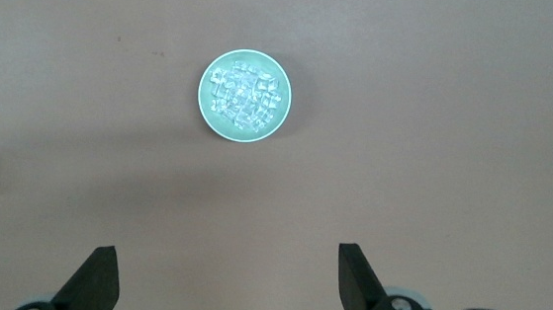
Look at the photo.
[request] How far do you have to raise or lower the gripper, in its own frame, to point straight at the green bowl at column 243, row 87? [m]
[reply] In the gripper's own frame, the vertical correction needed to align with the green bowl at column 243, row 87 is 0.05 m up.
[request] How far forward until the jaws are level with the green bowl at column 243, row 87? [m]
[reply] The green bowl at column 243, row 87 lies ahead of the gripper tips, along the gripper axis, by 0.43 m.
